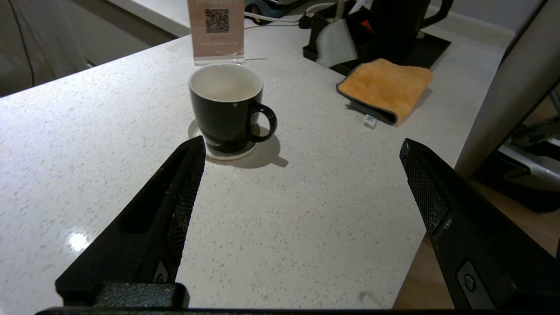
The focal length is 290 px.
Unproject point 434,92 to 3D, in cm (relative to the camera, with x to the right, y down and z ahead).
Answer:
(31.6, -13.3, 57.8)

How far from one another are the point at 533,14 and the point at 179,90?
0.90 metres

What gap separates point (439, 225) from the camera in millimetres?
90

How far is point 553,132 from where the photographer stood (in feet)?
4.79

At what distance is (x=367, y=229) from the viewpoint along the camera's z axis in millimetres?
343

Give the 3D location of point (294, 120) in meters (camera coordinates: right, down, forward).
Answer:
(0.022, -0.063, 0.468)

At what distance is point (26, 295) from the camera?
0.830 ft

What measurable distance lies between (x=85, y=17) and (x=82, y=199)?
0.99 meters

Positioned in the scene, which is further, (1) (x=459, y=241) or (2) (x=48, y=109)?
(2) (x=48, y=109)

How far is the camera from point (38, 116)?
1.350 ft

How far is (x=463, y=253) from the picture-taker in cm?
7.8

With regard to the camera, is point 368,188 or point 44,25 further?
point 44,25

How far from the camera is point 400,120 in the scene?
1.632 feet

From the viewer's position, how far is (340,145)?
0.44 m

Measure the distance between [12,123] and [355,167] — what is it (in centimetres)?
49.1

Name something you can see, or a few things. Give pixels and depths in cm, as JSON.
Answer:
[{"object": "kettle", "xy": [403, 19], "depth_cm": 65.1}, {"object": "cup", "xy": [227, 107], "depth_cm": 33.3}, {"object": "cloth", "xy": [386, 87], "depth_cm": 52.6}]

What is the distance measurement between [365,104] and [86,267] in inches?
19.78

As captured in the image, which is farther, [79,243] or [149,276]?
[79,243]
